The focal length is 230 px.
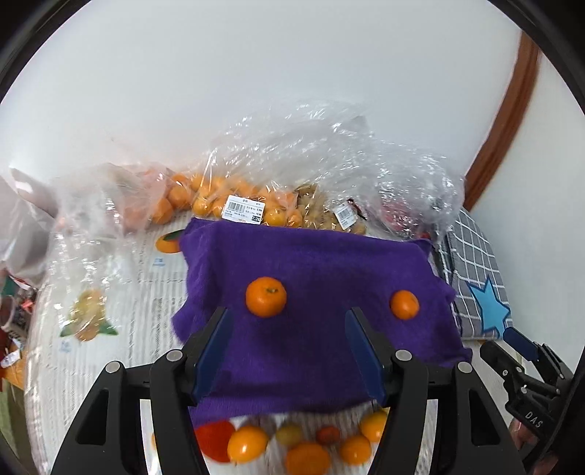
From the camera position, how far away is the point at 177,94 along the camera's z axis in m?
0.248

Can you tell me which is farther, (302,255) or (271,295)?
(302,255)

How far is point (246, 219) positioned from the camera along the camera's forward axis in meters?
0.311

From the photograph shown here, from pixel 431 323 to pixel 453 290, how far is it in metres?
0.063

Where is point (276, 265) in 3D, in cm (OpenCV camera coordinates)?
(-1.7, 1.5, 28.7)

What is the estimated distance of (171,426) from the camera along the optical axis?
4.1cm

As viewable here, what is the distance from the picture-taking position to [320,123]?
1.058 feet

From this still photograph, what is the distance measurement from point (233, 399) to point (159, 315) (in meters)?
0.125

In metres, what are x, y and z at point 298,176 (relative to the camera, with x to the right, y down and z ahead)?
(0.014, -0.123, 0.347)

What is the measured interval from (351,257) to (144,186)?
31.0 centimetres

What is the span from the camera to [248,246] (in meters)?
0.277

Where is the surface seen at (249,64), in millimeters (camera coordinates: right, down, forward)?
(-60, -282, 245)

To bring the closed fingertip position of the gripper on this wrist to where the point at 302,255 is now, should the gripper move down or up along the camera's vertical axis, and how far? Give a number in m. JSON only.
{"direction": "up", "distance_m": 0.031}

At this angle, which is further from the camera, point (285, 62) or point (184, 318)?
point (285, 62)

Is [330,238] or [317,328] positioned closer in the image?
[317,328]

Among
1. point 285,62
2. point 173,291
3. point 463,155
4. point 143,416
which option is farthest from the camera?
point 463,155

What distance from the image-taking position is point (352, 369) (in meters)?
0.217

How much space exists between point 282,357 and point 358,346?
0.142 m

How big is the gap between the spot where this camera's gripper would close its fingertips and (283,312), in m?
0.120

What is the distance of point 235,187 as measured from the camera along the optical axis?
31.6 cm

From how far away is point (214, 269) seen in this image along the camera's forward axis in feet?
0.776

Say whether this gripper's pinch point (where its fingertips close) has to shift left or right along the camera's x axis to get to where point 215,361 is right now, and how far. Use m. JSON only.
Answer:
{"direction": "left", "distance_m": 0.030}

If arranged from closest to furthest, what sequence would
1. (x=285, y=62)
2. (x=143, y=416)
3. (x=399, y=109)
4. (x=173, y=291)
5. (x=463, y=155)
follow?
(x=143, y=416) < (x=173, y=291) < (x=285, y=62) < (x=399, y=109) < (x=463, y=155)

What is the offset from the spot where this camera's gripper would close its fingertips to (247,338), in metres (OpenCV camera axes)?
(-0.043, 0.053, 0.087)

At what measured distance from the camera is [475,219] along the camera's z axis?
0.523 meters

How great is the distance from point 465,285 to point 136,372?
483 millimetres

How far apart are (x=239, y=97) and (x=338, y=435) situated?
17.72 inches
